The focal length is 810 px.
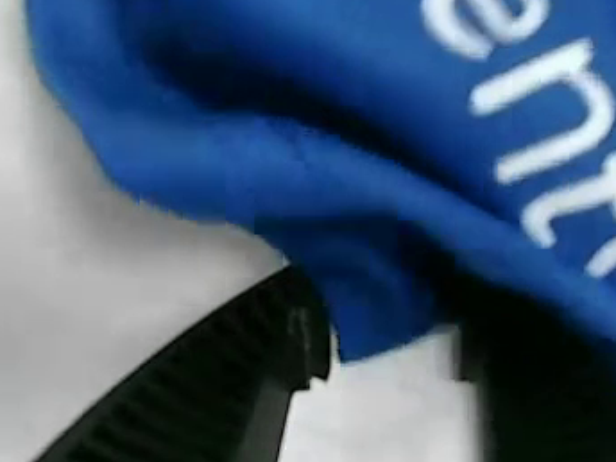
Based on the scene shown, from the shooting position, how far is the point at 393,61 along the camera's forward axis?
10.4 cm

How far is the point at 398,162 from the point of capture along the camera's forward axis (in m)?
0.113

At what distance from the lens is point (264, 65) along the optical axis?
10.8 centimetres

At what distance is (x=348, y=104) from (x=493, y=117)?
20 millimetres

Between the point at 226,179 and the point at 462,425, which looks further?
the point at 462,425

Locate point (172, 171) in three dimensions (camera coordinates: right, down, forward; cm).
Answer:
(-1.9, -0.8, 11.4)

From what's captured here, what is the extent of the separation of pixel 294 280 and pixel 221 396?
27 millimetres

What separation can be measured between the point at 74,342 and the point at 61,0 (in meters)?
0.056

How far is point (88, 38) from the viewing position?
0.115 m

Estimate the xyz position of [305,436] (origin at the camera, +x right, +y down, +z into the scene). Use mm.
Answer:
(0, 35, 143)

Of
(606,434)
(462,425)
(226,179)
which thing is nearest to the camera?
(606,434)

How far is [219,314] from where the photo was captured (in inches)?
4.63

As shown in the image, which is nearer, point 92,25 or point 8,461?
point 92,25

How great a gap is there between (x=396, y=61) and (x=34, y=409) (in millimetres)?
87

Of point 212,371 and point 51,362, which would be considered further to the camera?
point 51,362

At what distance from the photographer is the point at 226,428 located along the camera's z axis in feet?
0.319

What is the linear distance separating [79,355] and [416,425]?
0.057m

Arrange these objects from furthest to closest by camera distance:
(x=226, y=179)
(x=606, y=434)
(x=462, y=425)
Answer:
(x=462, y=425) → (x=226, y=179) → (x=606, y=434)

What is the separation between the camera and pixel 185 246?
129 millimetres

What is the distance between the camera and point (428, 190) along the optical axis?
0.112 metres

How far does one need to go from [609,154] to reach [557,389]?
0.034 meters

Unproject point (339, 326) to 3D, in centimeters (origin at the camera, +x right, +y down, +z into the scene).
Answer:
(0.5, 1.5, 13.1)

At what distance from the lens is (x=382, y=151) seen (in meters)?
0.113
